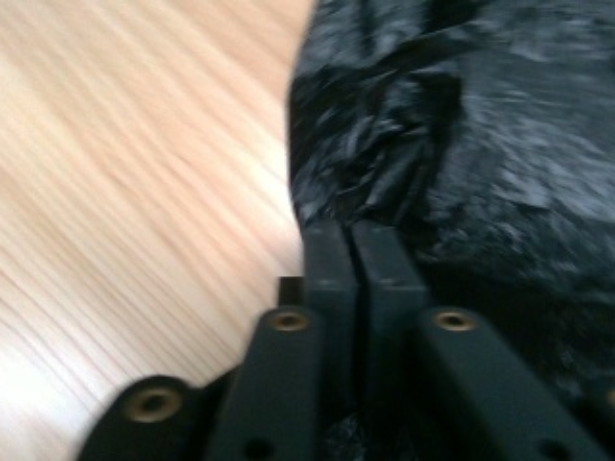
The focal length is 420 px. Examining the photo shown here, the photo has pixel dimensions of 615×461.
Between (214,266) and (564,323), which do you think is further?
(214,266)

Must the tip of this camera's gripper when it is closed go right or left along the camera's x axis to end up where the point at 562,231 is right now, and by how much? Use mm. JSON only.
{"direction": "right", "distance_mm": 52}

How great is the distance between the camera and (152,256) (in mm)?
118

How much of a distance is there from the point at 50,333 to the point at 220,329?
1.84 inches

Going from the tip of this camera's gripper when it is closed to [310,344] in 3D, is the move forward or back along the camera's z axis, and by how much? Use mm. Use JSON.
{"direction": "back", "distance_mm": 48}

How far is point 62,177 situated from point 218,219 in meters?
0.051

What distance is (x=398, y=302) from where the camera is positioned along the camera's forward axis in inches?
2.91

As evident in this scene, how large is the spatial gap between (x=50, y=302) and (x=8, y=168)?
0.047 m

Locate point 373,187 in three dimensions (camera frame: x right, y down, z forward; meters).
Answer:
(0.017, -0.011, 0.105)

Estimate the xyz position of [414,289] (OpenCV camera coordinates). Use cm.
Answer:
(1.9, 1.0, 7.4)

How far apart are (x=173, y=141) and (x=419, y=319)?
0.094m

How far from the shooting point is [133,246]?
0.120m

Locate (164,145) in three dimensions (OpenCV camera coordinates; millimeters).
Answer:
(-44, -26, 128)

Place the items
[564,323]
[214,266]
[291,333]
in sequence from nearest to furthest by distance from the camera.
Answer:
[291,333], [564,323], [214,266]

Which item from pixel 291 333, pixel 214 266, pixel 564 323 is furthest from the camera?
pixel 214 266

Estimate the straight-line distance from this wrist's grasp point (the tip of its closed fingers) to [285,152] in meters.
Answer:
0.031

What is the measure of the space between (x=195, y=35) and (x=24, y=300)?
0.098 m

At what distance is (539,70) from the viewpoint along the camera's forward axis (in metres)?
0.120

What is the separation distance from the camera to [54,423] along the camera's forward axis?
0.107 m

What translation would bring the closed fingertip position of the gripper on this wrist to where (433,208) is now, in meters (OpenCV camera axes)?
(0.023, -0.012, -0.009)

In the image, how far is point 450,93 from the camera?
0.115 m

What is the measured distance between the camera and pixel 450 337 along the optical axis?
0.066 m

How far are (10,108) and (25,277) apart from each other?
58 millimetres

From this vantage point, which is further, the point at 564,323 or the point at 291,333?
the point at 564,323

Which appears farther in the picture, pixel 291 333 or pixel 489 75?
pixel 489 75

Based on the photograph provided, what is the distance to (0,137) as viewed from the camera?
0.434 ft

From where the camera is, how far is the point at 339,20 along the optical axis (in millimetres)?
125
